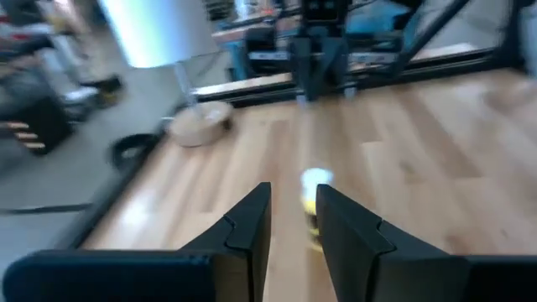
How long is a straight line from the fingertips to the small yellow white-capped paint bottle? Give it in inches.

5.9

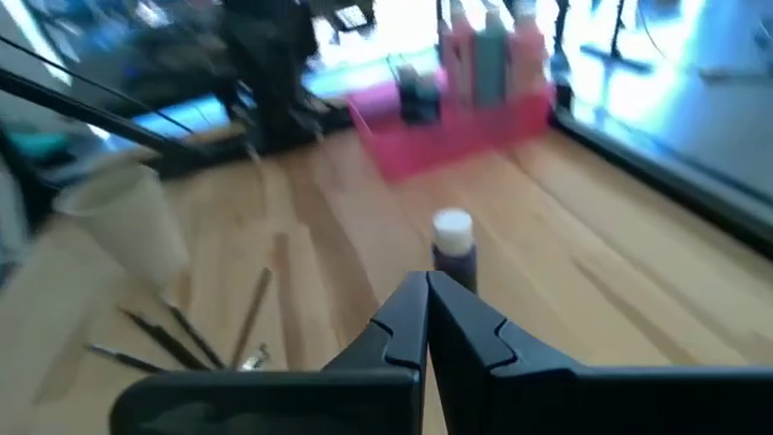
How long is a straight line from the fingertips to the cup at <116, 206>? Give it in inches.

14.0

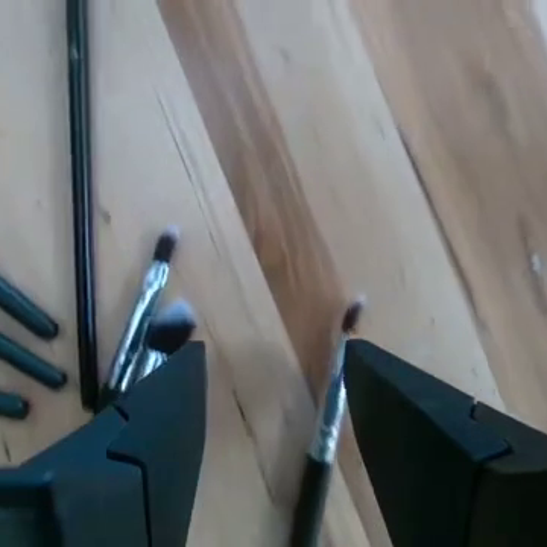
How long is a straight line from the fingertips to the brush at <158, 271>? Give it in inches.

1.4

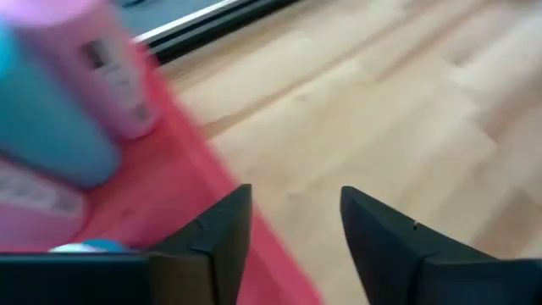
How long is a straight line from the fingertips to the pink tray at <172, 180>? Give it in inches.

6.3

